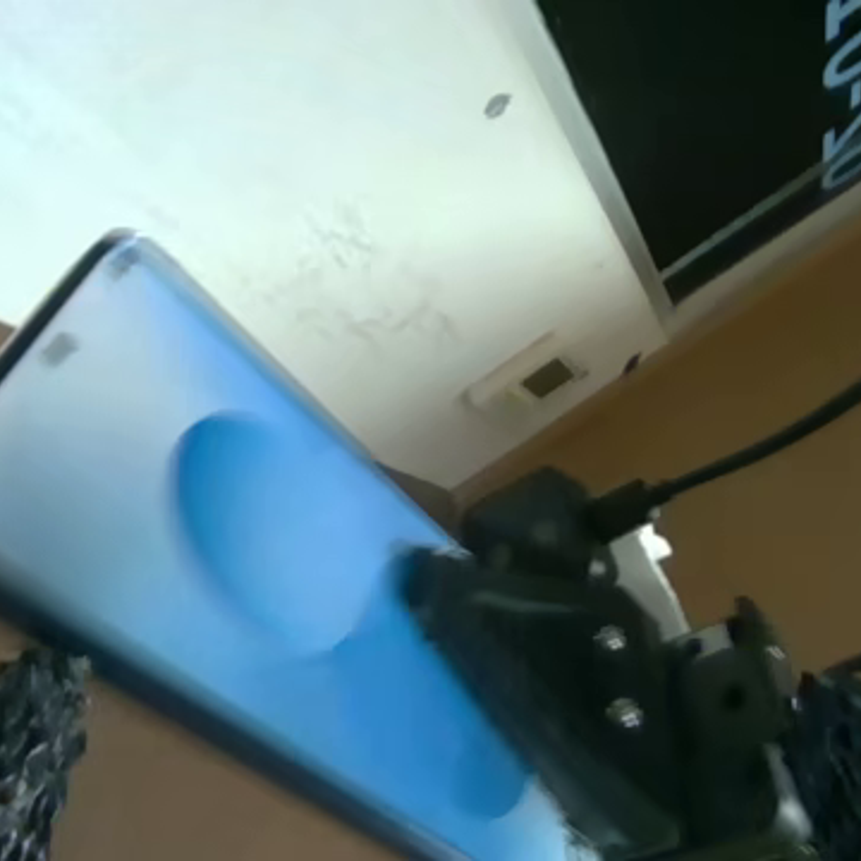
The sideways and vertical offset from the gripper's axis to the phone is 4.8 cm to the left and 0.9 cm up.
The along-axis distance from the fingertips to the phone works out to 3.5 cm.
